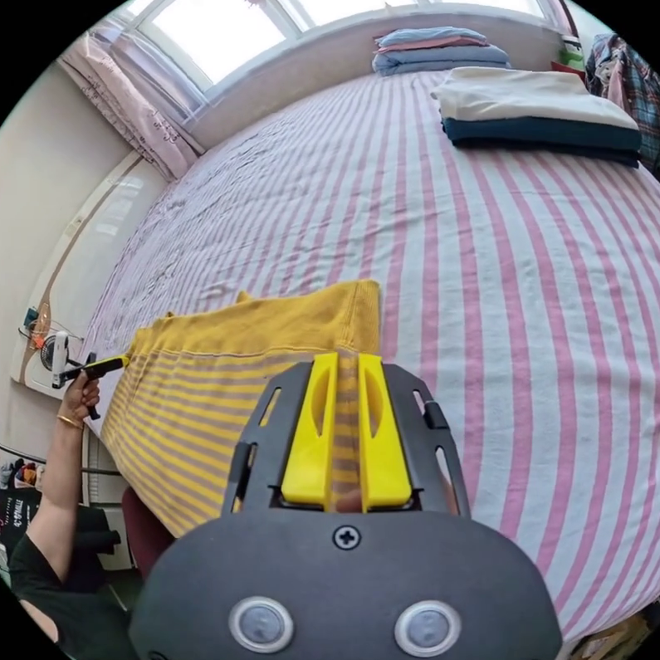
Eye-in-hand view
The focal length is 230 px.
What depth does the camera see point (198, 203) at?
108.2cm
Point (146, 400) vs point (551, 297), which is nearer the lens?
point (551, 297)
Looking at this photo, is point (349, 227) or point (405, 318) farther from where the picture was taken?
point (349, 227)
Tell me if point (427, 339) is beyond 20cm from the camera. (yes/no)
yes
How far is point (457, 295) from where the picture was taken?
25.7cm
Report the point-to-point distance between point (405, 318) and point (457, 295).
7.2cm
